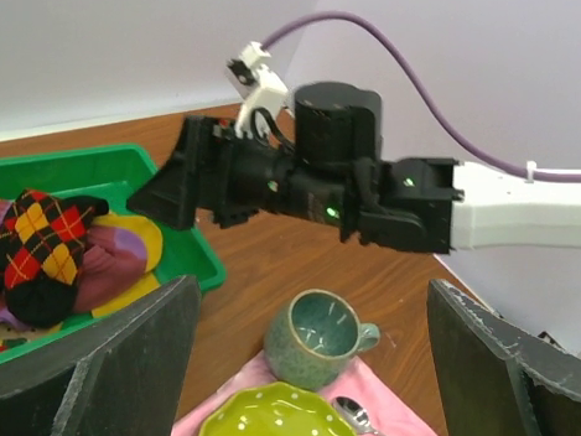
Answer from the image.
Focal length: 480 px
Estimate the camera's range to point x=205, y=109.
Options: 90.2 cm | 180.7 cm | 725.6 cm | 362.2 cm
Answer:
90.2 cm
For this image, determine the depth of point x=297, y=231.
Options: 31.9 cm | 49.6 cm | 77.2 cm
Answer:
77.2 cm
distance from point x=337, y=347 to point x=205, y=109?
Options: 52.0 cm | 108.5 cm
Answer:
52.0 cm
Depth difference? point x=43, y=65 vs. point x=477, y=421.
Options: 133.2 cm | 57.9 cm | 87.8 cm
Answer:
57.9 cm
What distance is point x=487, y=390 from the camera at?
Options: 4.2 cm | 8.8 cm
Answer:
8.8 cm
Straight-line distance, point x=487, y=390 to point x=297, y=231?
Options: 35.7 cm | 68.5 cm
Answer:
68.5 cm
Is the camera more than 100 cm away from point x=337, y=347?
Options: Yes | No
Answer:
No
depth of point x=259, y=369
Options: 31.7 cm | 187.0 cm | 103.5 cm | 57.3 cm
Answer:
57.3 cm
